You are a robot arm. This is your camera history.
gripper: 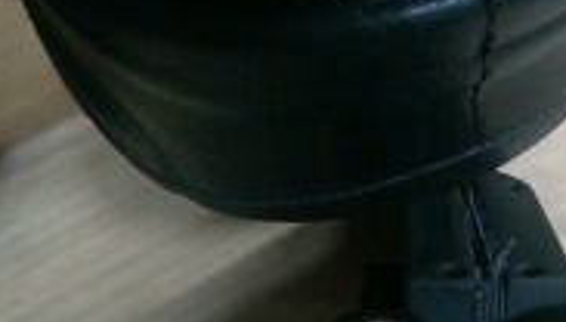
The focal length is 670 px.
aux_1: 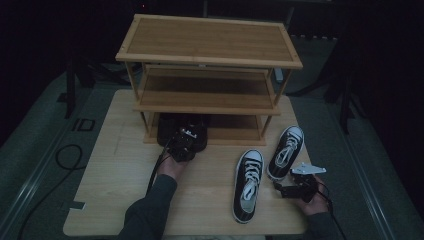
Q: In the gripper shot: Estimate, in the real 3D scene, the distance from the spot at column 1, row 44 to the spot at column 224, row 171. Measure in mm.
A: Around 58 mm
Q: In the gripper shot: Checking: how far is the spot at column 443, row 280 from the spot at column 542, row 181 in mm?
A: Around 46 mm
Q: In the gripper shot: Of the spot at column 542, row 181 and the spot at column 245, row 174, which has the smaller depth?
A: The spot at column 245, row 174
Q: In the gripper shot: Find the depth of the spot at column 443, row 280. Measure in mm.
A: Around 75 mm
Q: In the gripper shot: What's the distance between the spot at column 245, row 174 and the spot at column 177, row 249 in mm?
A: Around 37 mm
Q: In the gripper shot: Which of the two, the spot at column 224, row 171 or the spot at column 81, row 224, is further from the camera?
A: The spot at column 81, row 224
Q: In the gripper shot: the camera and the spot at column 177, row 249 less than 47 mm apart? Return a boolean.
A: False
